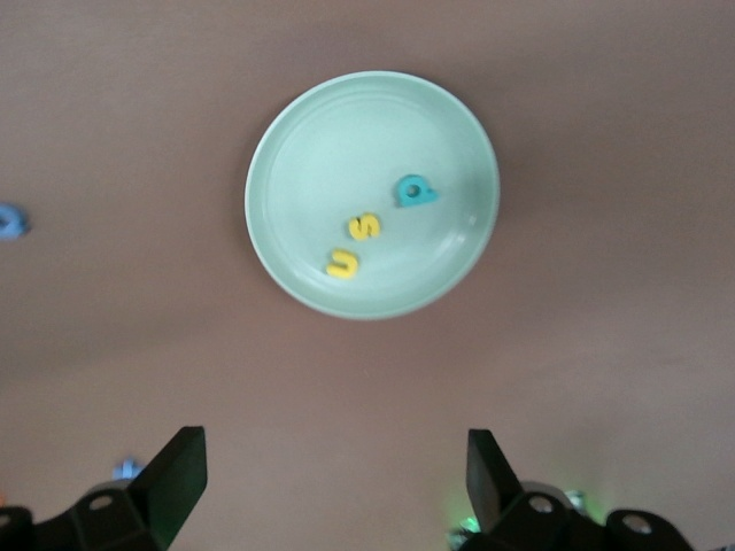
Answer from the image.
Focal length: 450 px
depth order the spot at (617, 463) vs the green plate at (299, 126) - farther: The spot at (617, 463)
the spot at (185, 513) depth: 13.4 cm
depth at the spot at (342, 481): 52.4 cm
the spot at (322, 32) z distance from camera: 31.0 cm
